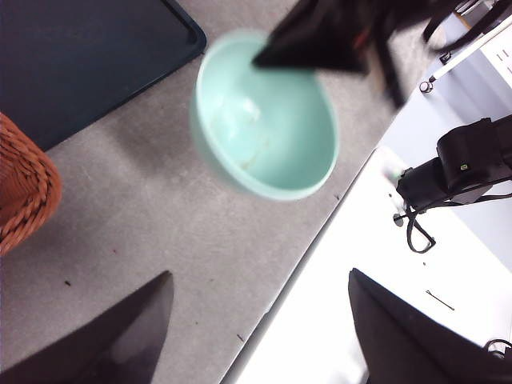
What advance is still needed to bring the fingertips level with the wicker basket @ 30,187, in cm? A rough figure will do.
14
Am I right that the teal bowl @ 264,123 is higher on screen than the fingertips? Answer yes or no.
yes
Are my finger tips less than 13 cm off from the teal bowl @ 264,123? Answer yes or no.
no
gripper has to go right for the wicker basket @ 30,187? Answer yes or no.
no
